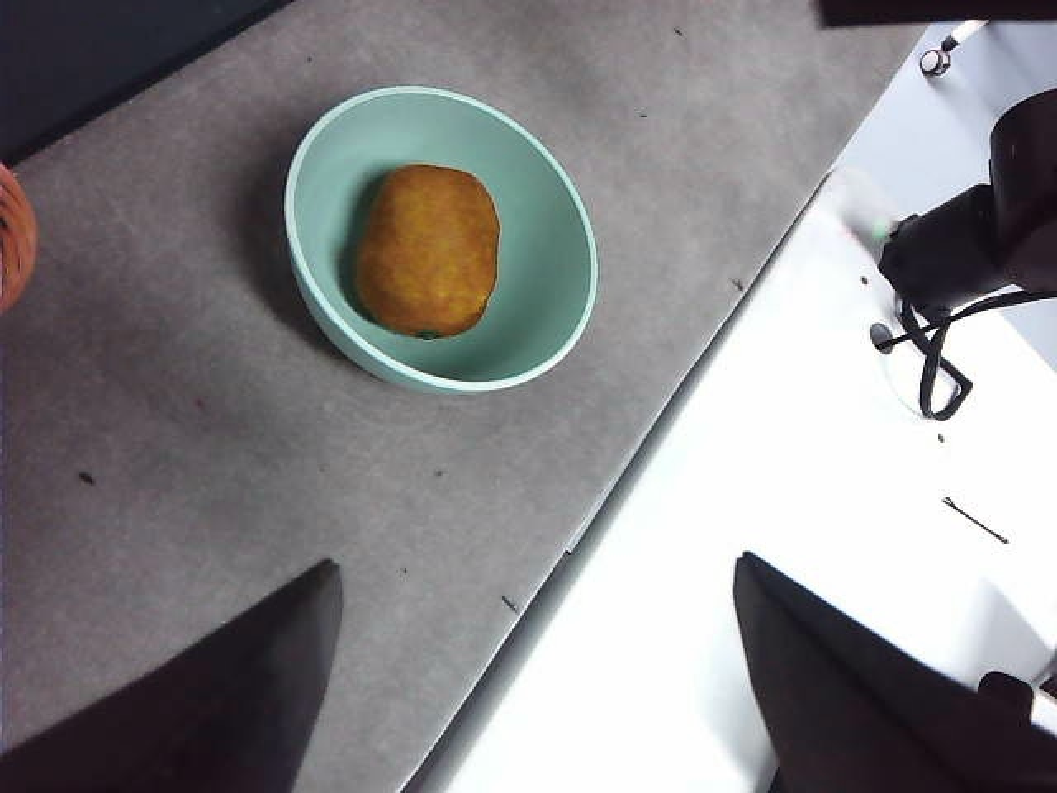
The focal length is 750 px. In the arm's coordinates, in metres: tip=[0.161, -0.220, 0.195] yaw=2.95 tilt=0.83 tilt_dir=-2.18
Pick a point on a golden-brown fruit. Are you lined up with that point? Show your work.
Golden-brown fruit: pixel (426, 255)
Spot straight below the gripper: (350, 644)
Offset right in the picture ≈ 0.006 m
Offset up in the picture ≈ 0.135 m
Picture right, in the arm's axes = (cos(yaw), sin(yaw)) = (cos(2.95), sin(2.95)) = (-0.982, 0.190)
Picture up, in the arm's axes = (-sin(yaw), cos(yaw)) = (-0.190, -0.982)
Move = offset right × picture right + offset up × picture up = 0.006 × (-0.982, 0.190) + 0.135 × (-0.190, -0.982) = (-0.032, -0.131) m
New position = tip + move = (0.161, -0.220) + (-0.032, -0.131) = (0.129, -0.351) m
Distance to move = √((-0.032)² + (-0.131)²) = 0.135 m
Lined up (within 0.02 m)? 0.135 ≥ 0.02, so no
